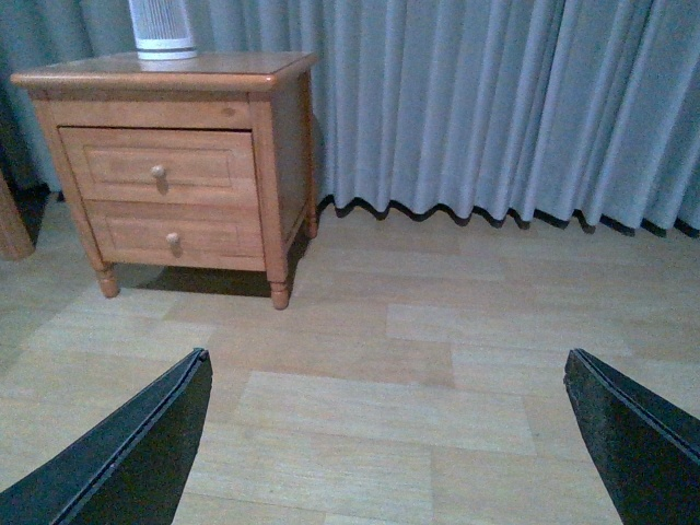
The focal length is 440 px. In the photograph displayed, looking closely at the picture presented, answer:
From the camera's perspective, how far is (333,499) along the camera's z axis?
614 mm

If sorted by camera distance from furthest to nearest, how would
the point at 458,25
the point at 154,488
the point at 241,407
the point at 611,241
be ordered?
the point at 611,241 > the point at 458,25 > the point at 241,407 > the point at 154,488

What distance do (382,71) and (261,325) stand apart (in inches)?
26.05

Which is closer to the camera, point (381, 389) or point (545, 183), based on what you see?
point (381, 389)

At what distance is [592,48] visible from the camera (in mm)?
944

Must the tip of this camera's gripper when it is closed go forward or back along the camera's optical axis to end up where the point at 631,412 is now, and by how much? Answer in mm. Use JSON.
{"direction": "back", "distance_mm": 21}

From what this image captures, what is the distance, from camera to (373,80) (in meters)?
1.055

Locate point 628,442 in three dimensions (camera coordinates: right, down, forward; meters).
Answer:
(0.052, 0.033, 0.081)

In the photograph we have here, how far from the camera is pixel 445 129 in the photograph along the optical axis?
110.6 cm

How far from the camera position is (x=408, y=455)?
0.676m

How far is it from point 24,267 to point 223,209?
69.3cm

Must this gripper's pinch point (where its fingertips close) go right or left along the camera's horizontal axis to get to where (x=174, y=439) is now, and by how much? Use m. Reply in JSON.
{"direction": "left", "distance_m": 0.042}

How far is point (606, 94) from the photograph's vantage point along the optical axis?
0.955m

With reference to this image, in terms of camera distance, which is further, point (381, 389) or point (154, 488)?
point (381, 389)

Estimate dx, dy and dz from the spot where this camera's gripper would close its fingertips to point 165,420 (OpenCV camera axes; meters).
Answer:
(-0.042, 0.006, -0.021)

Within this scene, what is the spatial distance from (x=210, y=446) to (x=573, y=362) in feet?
2.284

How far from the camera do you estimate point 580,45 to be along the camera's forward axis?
94.5 centimetres

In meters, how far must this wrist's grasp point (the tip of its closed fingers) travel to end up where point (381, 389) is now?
0.725

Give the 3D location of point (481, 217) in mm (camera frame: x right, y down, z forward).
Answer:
(421, -162, 1395)

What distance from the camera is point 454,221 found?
1372 millimetres

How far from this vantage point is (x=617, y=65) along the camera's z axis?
3.059 ft

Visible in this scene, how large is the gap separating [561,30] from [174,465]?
1.116 meters

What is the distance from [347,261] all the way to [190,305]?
41.2 cm

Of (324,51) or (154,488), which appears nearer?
(154,488)

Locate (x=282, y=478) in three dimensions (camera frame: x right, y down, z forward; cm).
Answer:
(-10.0, 31.2, 64.1)

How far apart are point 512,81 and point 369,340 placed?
0.692 metres

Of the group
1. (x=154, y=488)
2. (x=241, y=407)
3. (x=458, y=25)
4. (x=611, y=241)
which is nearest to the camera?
(x=154, y=488)
